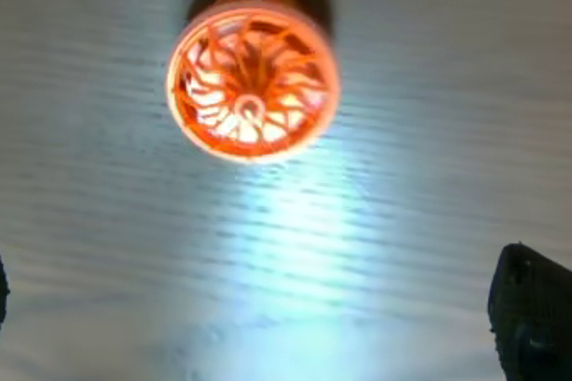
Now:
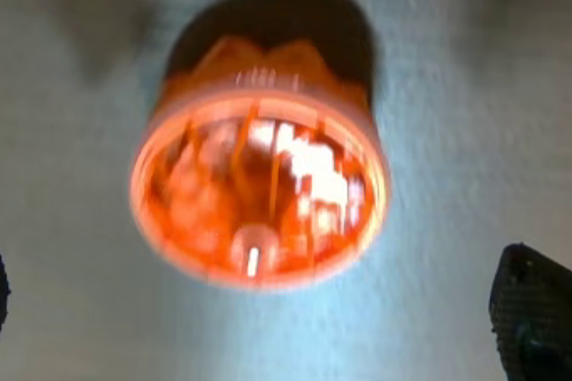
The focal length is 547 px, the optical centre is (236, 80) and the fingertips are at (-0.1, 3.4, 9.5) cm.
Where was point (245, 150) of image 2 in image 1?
[243, 49]
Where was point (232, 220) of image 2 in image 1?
[234, 97]
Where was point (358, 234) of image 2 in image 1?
[320, 113]
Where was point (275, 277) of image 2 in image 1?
[262, 146]
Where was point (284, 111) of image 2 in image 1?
[267, 23]
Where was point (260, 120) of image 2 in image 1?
[252, 29]
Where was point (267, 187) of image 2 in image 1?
[258, 72]
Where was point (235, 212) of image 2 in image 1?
[236, 90]
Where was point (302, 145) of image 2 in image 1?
[279, 46]
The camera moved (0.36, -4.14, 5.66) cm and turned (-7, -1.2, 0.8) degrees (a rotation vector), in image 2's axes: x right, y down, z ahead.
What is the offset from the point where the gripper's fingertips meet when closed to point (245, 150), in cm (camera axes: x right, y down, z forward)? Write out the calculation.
Match in image 1: (243, 49)
Lens distortion: small
Without the rotation = (243, 49) rotated by (7, 1.2, -0.8) degrees = (254, -19)
Shift in y = -19 - 150 = -169 px
Pixels from centre = -19 - 80 = -99 px
Depth = (focal length · move down - pixels from centre · move ahead) / shift = (547 · (-4.14) - (-99) · 5.66) / (-169) = (-2264.58 - (-560.34)) / (-169) = -1704.24 / (-169) = 10.1 cm
Right of the camera = (x - centre x) · depth / focal length = (245 - 236) · 10.1 / 547 = 0.2 cm
Down from the camera = (y - centre y) · depth / focal length = (150 - 80) · 10.1 / 547 = 1.3 cm
Offset = (right, down, depth) - fingertips = (0.2, 1.3, 10.1) - (-0.1, 3.4, 9.5) = (0.3, -2.1, 0.6) cm
Between the fingers? maybe
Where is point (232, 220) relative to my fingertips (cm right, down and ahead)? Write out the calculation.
Match in image 1: (234, 97)
Lens distortion: small
Without the rotation = (234, 97) rotated by (7, 1.2, -0.8) degrees = (245, 30)
Shift in y = 30 - 220 = -190 px
Pixels from centre = 30 - 80 = -50 px
Depth = (focal length · move down - pixels from centre · move ahead) / shift = (547 · (-4.14) - (-50) · 5.66) / (-190) = (-2264.58 - (-283)) / (-190) = -1981.58 / (-190) = 10.4 cm
Right of the camera = (x - centre x) · depth / focal length = (232 - 236) · 10.4 / 547 = -0.1 cm
Down from the camera = (y - centre y) · depth / focal length = (220 - 80) · 10.4 / 547 = 2.7 cm
Offset = (right, down, depth) - fingertips = (-0.1, 2.7, 10.4) - (-0.1, 3.4, 9.5) = (0.0, -0.7, 0.9) cm
Between the fingers? maybe
